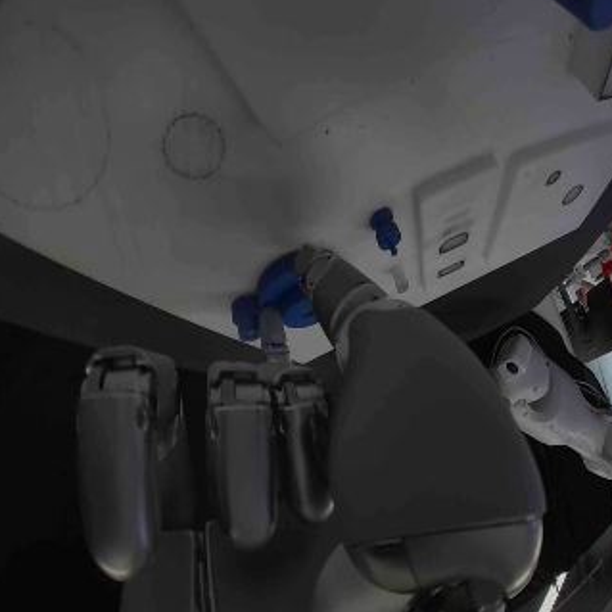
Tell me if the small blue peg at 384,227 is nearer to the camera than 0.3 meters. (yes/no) Yes
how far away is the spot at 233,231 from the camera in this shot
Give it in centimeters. 12.5 centimeters
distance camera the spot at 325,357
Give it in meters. 0.346 meters
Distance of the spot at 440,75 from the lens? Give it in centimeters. 7.9 centimeters
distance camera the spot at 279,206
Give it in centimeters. 12.1 centimeters
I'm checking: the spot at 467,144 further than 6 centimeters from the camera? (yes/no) Yes
